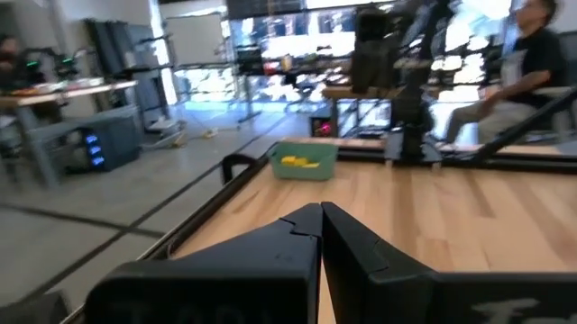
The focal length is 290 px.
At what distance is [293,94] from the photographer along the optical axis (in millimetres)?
4611

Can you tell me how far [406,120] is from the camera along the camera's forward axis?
0.688 meters

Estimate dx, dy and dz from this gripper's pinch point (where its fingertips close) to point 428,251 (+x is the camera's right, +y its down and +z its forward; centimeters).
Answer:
(18.9, 10.7, 31.2)

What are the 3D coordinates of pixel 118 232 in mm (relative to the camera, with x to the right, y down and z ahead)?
(-1242, 486, 2082)

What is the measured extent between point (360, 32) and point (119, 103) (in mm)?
4143

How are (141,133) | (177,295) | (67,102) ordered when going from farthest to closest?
(141,133)
(67,102)
(177,295)

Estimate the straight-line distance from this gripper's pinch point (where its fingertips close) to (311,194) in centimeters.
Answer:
50.0

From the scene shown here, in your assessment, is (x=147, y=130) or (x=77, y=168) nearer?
(x=77, y=168)

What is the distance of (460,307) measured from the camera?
0.036m

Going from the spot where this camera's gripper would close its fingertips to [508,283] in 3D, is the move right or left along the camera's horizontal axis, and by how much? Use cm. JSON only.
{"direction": "right", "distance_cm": 1.6}

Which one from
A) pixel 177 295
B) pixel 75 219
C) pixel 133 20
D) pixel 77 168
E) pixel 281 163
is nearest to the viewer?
pixel 177 295

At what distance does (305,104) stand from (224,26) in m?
1.743

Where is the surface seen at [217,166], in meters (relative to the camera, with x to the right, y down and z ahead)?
(-0.804, 0.019, 3.191)

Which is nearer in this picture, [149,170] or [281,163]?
[281,163]

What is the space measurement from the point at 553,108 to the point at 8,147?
4282 mm

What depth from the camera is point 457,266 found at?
390 mm

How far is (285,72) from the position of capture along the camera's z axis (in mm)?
4426

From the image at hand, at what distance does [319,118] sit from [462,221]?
2.378 m

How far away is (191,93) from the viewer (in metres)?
4.935

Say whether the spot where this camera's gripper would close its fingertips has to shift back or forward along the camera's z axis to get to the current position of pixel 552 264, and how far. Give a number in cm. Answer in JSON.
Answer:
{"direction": "forward", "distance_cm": 27.5}

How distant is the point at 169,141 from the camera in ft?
13.317

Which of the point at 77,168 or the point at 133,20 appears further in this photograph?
the point at 133,20

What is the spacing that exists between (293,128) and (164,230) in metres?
2.536

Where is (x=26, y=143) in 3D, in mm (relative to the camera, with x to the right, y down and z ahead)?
(-2625, -215, 2863)

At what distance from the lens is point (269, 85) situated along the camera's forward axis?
15.253 ft

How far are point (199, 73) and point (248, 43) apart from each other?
980mm

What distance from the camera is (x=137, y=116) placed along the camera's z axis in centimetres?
402.3
